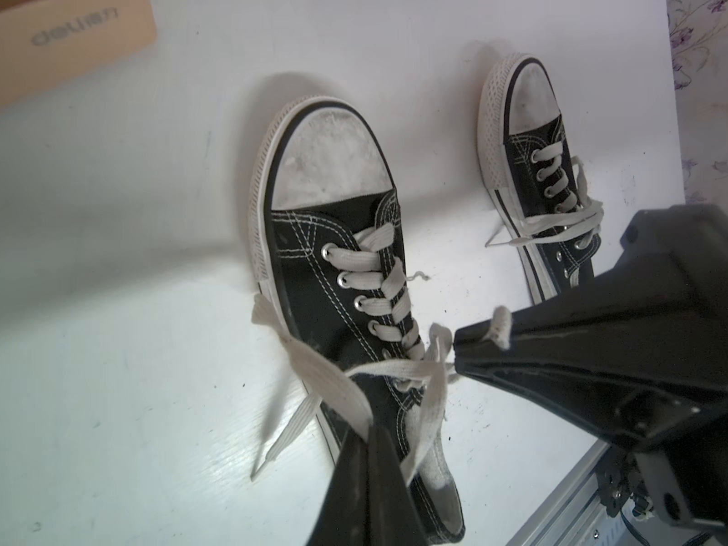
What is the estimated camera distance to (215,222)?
17.1 centimetres

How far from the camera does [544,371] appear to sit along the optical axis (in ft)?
0.385

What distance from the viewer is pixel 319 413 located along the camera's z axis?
201 millimetres

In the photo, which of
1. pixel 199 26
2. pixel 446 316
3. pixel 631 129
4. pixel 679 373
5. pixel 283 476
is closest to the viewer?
pixel 679 373

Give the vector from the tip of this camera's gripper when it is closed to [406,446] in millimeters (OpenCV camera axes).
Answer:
(25, 54, 100)

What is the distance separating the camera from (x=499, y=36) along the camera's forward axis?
0.261 meters

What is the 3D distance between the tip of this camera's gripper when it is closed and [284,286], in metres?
0.091

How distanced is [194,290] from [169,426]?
69mm

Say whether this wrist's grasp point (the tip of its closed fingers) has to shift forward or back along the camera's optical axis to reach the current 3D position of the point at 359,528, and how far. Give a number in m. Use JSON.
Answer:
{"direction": "back", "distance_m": 0.034}

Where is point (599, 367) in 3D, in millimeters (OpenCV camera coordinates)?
(79, 29, 101)

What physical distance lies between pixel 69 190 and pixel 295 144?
0.345 feet

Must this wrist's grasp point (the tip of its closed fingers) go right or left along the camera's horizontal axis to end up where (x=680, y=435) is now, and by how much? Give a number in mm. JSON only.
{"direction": "right", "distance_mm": 106}

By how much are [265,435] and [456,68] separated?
0.284 meters

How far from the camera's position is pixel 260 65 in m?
0.176

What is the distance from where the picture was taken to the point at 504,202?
0.830 feet

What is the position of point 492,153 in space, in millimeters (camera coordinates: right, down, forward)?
(102, -89, 239)

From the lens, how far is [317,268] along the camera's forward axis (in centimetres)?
16.5

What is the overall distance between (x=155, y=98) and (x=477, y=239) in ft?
0.766

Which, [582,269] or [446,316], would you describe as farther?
[582,269]

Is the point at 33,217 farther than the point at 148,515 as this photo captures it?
No

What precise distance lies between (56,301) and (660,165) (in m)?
0.623

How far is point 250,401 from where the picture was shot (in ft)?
0.603

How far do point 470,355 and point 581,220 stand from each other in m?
0.188

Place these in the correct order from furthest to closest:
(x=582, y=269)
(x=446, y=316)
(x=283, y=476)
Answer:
(x=582, y=269) > (x=446, y=316) > (x=283, y=476)

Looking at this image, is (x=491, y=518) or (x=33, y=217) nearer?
(x=33, y=217)

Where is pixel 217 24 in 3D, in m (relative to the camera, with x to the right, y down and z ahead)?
(-0.079, -0.126, 0.166)

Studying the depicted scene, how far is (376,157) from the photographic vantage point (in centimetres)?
16.9
